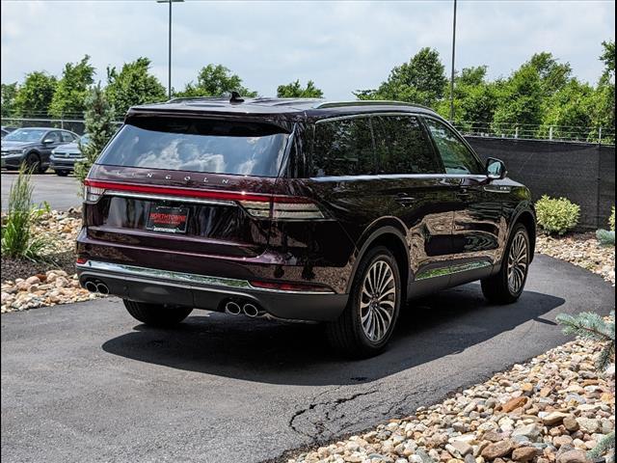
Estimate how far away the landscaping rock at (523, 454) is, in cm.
444.9
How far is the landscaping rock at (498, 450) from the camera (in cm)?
456.2
